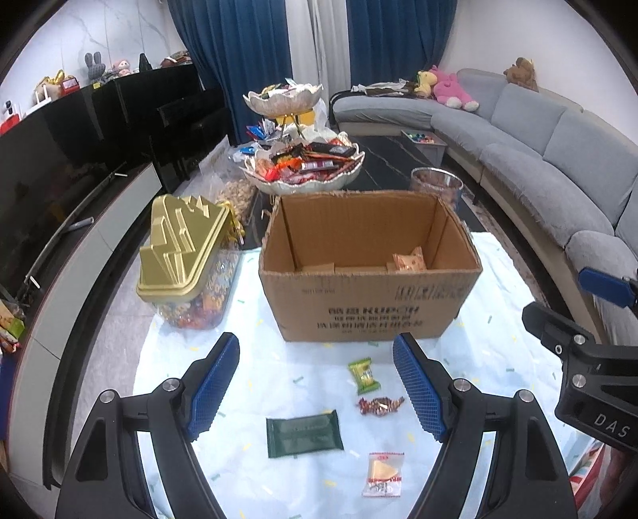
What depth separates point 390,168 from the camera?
69.7cm

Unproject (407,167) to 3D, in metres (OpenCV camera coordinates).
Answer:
(0.292, -0.333, 0.699)

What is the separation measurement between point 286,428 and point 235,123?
2676mm

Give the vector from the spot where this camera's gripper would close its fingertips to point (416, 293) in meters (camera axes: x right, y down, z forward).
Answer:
(0.103, -0.013, 0.105)

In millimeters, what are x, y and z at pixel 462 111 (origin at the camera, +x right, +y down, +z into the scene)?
(1245, -1356, 1478)

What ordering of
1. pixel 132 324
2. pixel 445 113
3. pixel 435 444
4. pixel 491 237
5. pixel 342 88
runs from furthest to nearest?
pixel 342 88 → pixel 445 113 → pixel 132 324 → pixel 491 237 → pixel 435 444

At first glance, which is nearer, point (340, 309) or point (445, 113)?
point (340, 309)

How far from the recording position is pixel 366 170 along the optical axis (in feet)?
2.263

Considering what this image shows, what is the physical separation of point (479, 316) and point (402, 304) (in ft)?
0.632

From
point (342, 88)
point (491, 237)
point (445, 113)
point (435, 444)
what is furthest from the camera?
point (342, 88)

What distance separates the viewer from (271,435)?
0.245 meters

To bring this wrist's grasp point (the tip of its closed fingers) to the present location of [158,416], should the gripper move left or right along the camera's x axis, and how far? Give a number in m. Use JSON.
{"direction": "left", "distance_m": 0.049}

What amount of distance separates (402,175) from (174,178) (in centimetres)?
175.8

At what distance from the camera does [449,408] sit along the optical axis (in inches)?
2.49

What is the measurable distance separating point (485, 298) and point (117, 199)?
156.8cm

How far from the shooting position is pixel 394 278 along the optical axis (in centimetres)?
21.9

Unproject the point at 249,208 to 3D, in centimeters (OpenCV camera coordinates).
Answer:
(-16.7, -15.7, 58.3)

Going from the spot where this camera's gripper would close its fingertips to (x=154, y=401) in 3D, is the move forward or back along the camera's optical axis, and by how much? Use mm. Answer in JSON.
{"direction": "back", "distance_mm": 70}

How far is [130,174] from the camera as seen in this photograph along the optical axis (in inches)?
45.78

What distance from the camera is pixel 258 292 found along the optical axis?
1.337 ft

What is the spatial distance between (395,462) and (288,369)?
18.8cm

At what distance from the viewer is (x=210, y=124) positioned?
164.8cm

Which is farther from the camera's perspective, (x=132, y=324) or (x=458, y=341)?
(x=132, y=324)

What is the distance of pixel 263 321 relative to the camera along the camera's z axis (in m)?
0.367

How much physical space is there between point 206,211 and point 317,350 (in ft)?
0.924

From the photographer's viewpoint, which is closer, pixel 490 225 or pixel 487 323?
pixel 487 323

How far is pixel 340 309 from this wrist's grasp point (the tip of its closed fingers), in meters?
0.136
